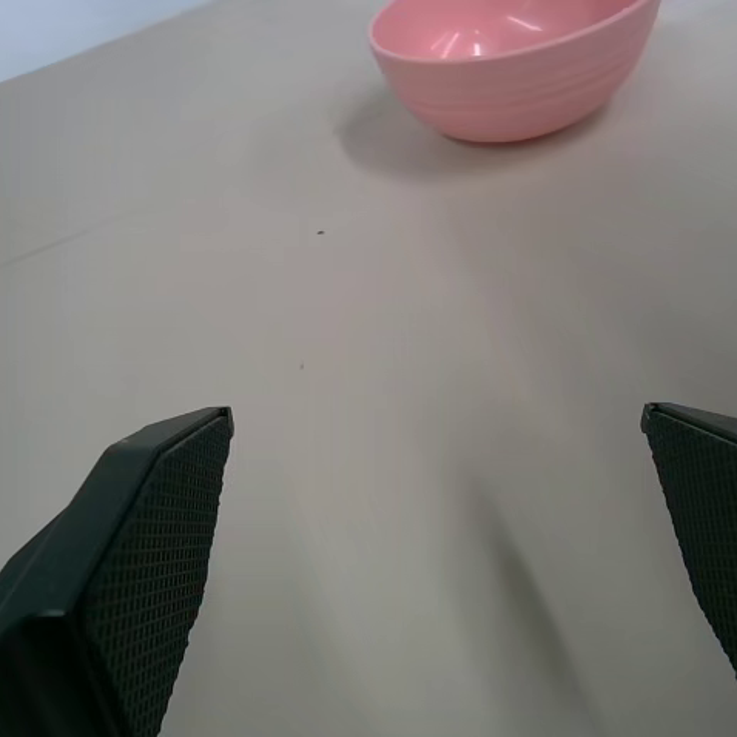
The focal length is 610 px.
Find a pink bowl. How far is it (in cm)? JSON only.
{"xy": [497, 62], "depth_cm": 23.9}
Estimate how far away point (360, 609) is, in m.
0.16
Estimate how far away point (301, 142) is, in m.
0.36
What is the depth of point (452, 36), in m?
0.35
